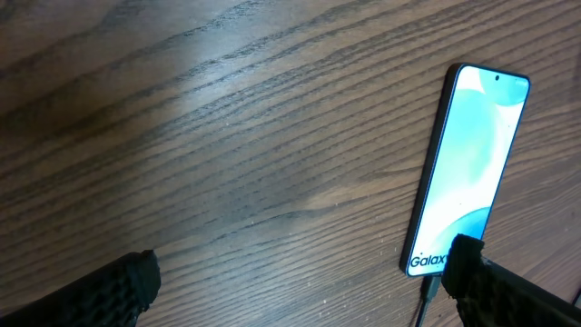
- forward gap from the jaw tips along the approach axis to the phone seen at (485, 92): 0.13m
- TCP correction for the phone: right by 0.13m, then up by 0.03m
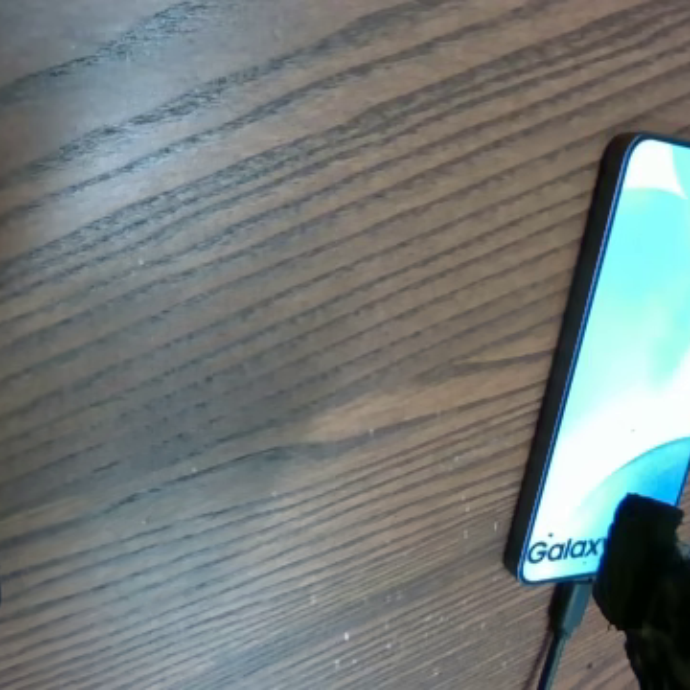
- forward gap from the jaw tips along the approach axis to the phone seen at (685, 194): 0.13m
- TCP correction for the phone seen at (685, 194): right by 0.13m, then up by 0.03m
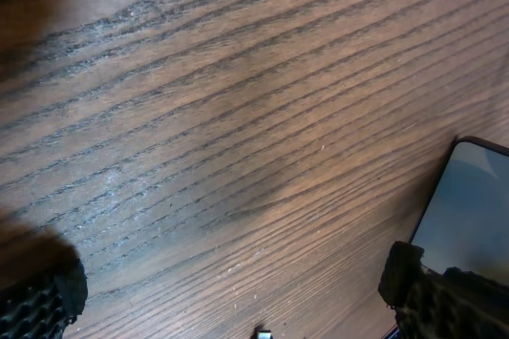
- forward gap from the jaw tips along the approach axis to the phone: 0.10m
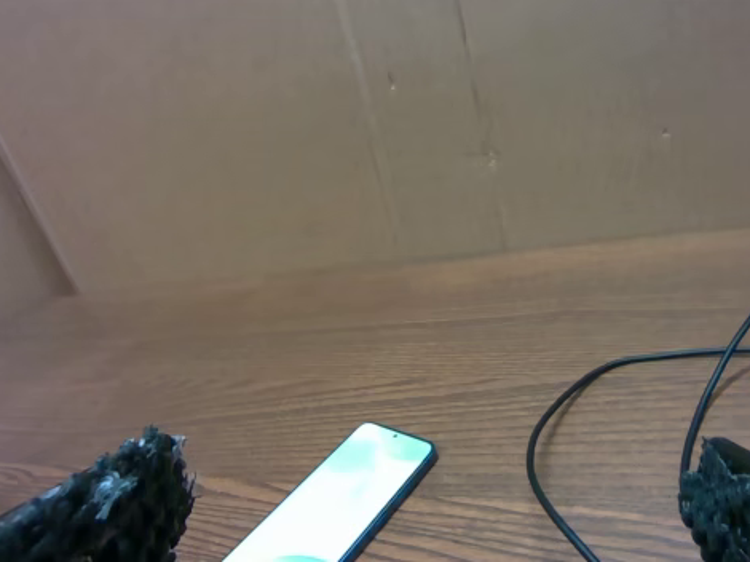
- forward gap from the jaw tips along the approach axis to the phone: 0.16m
